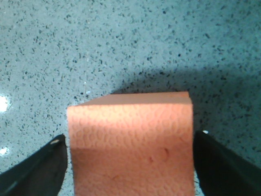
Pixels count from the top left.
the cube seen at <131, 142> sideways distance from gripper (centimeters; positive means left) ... +0.2
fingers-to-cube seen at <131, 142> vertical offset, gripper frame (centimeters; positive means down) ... -1.8
